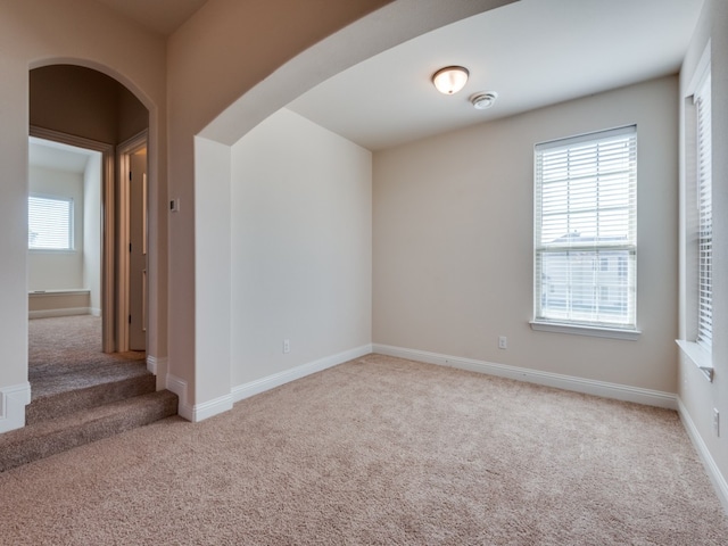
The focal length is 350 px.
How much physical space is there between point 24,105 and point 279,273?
2095mm

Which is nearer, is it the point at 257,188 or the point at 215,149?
the point at 215,149

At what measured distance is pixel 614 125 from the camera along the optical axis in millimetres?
3084

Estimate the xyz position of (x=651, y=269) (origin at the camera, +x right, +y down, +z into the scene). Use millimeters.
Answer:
(2412, -33, 2945)

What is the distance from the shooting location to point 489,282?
12.5 feet

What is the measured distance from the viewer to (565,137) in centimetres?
333

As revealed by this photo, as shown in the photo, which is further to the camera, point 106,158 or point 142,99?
point 106,158

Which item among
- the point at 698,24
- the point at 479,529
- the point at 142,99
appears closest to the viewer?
the point at 479,529

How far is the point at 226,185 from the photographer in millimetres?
2797

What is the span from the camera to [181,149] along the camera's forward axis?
8.82 ft

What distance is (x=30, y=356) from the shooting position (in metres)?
3.32

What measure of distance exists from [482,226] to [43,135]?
4299mm

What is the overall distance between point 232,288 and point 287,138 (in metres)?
1.61

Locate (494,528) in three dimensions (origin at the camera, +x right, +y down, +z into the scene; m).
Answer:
(0.58, 1.14, 1.56)

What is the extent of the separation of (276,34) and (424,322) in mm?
3266

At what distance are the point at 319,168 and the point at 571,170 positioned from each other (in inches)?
101

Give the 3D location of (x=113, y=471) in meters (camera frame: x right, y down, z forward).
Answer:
(-1.40, 1.10, 1.95)

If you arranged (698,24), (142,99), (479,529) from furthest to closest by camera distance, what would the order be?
(142,99), (698,24), (479,529)

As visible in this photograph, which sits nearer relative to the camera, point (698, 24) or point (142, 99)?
point (698, 24)

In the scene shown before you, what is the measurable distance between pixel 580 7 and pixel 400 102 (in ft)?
5.07

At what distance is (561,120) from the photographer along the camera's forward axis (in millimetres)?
3350

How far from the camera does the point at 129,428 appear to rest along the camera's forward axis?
2.44m

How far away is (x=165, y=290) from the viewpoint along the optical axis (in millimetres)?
2832
